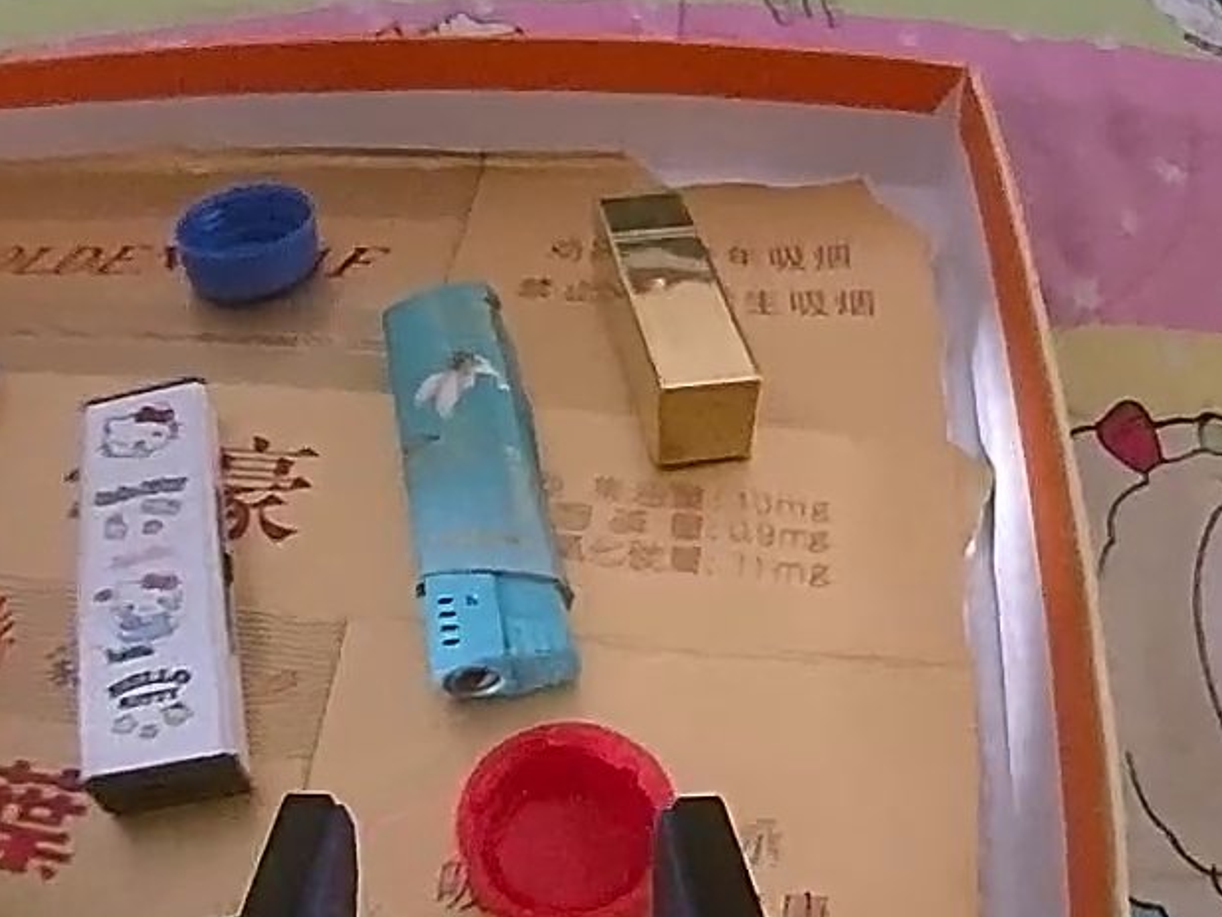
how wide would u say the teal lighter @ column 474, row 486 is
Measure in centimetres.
roughly 2 centimetres
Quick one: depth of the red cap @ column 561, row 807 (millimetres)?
roughly 172 millimetres
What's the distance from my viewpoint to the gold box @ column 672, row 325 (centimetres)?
roughly 21 centimetres
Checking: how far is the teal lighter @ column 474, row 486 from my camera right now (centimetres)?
roughly 20 centimetres
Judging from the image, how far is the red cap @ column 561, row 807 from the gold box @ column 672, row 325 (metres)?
roughly 0.09 metres
